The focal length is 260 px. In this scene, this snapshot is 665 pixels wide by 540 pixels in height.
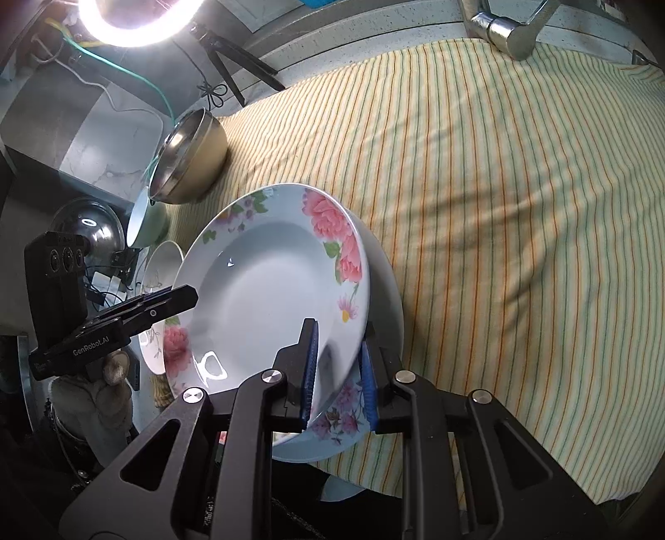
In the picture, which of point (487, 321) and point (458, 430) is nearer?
point (458, 430)

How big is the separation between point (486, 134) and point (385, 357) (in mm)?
168

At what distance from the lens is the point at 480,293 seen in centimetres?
13.7

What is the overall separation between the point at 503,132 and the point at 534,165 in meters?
0.035

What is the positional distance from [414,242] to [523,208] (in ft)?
0.257

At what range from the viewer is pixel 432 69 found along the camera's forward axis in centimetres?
17.8

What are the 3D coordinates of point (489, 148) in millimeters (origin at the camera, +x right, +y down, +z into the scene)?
(109, -87, 143)

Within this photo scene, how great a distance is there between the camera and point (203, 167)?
0.273m

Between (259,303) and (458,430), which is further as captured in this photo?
(259,303)

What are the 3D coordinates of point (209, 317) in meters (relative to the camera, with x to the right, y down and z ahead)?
(-0.105, 0.037, 0.199)

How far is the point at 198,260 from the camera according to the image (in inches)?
8.23

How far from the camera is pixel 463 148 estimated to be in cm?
15.4

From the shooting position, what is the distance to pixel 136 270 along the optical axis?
0.520m

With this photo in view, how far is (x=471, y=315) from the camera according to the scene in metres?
0.138

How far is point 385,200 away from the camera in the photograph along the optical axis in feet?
0.591

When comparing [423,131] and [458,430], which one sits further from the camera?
[423,131]

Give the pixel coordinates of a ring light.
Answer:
[137, 20]

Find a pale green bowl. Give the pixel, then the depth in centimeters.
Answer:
[145, 219], 32.8 centimeters

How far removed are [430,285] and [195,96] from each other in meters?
0.711
